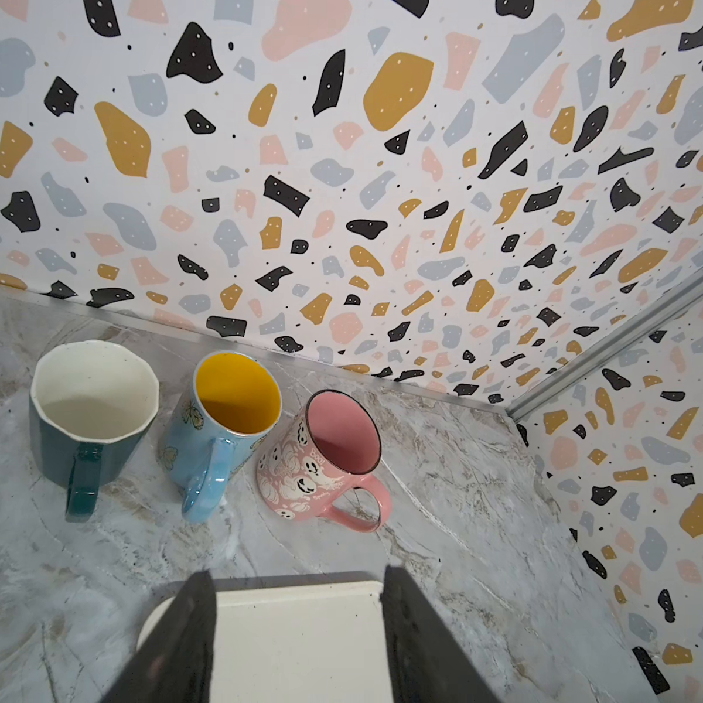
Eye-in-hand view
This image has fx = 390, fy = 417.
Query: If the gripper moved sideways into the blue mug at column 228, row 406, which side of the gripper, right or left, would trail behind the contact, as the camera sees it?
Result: right
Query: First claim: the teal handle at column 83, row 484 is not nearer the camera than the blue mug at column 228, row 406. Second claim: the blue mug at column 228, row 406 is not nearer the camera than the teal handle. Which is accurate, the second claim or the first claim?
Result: the second claim
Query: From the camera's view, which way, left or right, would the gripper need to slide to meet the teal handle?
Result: left
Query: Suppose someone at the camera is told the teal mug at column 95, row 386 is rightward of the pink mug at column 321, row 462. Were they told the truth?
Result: no
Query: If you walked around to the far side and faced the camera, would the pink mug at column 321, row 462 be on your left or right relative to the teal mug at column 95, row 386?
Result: left
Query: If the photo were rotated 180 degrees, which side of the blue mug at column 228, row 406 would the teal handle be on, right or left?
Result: right
